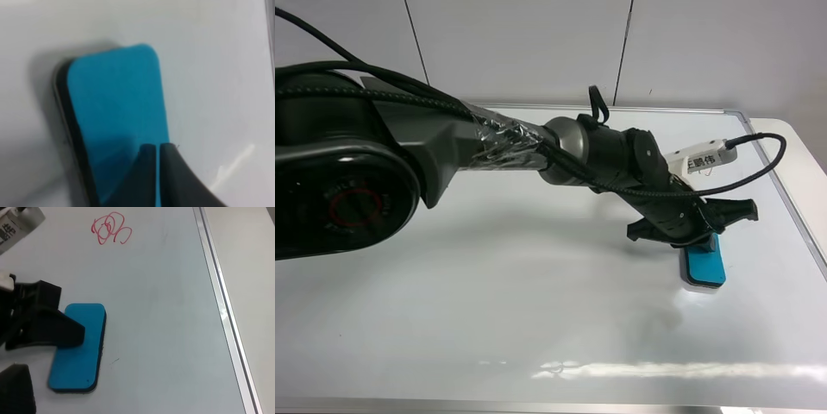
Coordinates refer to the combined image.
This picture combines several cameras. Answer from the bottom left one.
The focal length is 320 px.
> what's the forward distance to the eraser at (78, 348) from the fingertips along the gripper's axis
259 millimetres
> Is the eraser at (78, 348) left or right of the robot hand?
Left
